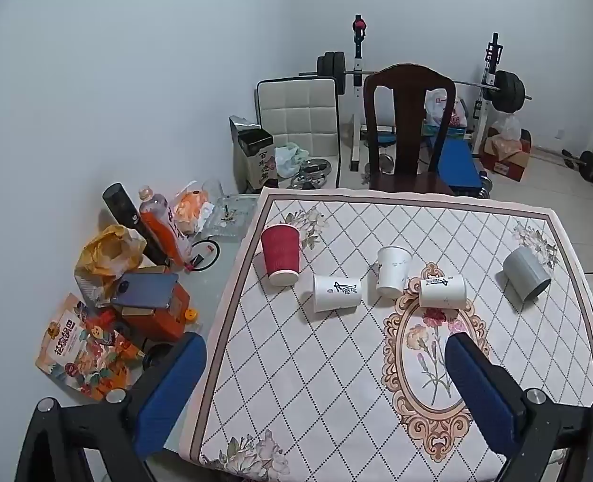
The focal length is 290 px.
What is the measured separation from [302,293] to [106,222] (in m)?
0.48

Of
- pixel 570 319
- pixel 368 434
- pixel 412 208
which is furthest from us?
pixel 412 208

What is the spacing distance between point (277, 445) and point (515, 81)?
2330mm

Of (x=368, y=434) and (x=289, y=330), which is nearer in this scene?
(x=368, y=434)

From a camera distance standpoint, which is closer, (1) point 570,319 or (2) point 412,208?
(1) point 570,319

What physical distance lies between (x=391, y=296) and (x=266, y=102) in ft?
3.94

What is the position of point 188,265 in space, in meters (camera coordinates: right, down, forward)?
(-0.269, 0.058, 0.688)

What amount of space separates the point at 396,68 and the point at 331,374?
117.3cm

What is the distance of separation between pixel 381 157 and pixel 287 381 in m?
1.83

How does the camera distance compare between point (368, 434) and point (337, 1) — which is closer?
point (368, 434)

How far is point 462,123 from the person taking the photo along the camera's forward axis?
5.818 feet

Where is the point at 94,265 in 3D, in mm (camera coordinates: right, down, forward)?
(-420, 46, 496)

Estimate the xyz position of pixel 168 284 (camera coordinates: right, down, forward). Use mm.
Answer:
(-237, 78, 500)

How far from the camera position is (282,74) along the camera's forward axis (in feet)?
5.65

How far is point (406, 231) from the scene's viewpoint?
0.67 metres

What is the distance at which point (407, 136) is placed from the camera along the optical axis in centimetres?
121.3

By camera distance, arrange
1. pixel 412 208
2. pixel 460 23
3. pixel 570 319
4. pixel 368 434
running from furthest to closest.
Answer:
pixel 460 23
pixel 412 208
pixel 570 319
pixel 368 434

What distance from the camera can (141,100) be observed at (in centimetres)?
61.9

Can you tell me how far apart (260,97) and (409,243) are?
3.648ft

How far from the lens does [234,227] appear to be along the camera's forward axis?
2.472 ft

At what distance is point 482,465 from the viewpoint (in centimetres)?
30.3

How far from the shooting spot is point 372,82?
107.9cm

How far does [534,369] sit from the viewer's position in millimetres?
387
